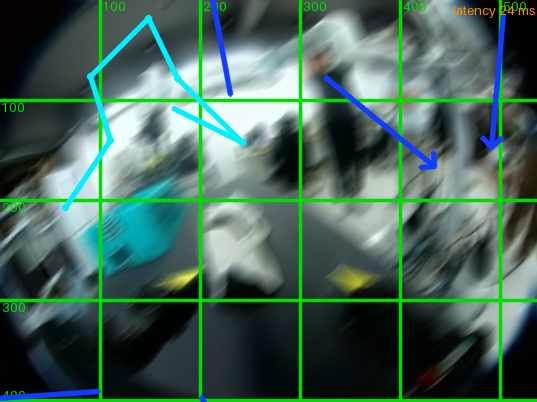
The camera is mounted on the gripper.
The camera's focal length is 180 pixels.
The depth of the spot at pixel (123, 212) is 34.1 cm.
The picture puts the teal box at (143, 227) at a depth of 37.0 cm.
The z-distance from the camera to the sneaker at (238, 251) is 19.7 cm.
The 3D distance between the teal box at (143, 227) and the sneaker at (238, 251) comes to 33.6 cm.
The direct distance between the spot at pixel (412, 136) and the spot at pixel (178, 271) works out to 195.0 cm.
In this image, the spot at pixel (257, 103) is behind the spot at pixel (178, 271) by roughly 258.0 cm.
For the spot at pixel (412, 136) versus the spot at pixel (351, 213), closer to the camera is the spot at pixel (412, 136).
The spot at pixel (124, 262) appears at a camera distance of 37.5 cm.
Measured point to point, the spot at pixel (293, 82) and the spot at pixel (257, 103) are 90.9 cm apart.
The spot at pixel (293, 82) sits 291.4 cm from the camera.
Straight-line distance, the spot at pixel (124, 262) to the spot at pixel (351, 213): 191.5 cm.
